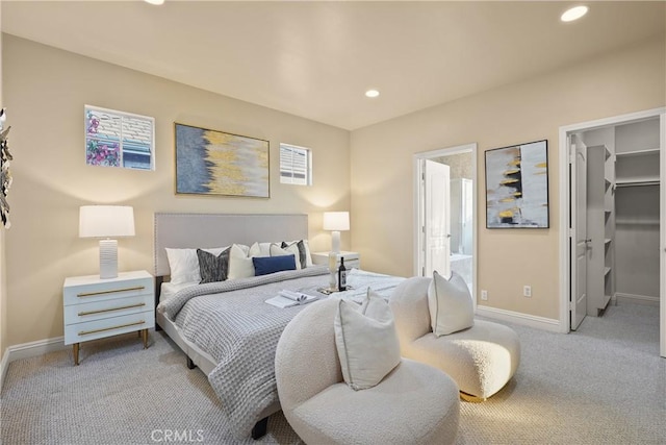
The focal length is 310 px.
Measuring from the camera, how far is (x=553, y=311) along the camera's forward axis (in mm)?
3238

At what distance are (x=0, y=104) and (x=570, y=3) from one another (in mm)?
4386

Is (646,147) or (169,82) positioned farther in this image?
(646,147)

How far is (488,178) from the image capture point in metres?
3.67

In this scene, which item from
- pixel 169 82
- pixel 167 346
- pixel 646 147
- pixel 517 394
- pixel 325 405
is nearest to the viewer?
pixel 325 405

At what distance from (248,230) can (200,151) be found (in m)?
1.11

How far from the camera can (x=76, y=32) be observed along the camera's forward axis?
2557mm

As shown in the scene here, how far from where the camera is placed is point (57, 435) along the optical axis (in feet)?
5.58

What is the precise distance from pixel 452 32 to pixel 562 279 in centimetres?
265

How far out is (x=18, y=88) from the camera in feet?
8.55

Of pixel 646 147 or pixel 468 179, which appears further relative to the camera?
pixel 468 179

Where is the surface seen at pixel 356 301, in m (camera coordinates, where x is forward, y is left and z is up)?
(2.33, -0.18, -0.60)

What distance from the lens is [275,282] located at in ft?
9.75

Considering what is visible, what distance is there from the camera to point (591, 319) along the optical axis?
3607mm

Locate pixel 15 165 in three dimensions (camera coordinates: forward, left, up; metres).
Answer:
(2.60, 2.70, 0.49)

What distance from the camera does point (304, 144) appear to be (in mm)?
4715

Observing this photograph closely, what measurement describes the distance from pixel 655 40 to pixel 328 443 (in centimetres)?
401

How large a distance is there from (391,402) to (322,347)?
41 cm

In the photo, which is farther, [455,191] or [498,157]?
[455,191]

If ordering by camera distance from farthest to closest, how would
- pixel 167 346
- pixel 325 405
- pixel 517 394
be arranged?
pixel 167 346 → pixel 517 394 → pixel 325 405

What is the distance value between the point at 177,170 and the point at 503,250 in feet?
12.7

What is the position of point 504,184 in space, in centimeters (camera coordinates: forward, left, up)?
(355, -199, 43)

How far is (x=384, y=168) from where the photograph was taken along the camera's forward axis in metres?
4.86
